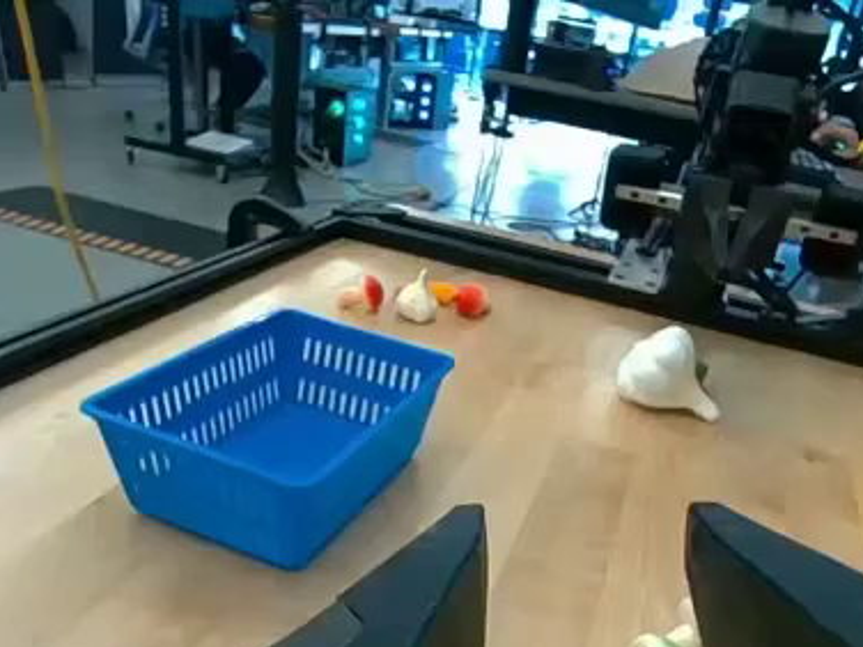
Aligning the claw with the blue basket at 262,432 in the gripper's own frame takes 152 mm left and 92 mm down.
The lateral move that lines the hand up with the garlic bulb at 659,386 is 87 mm right.
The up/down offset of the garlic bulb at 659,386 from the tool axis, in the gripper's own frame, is 97 mm down.
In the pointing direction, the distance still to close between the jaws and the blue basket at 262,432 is 290 mm.
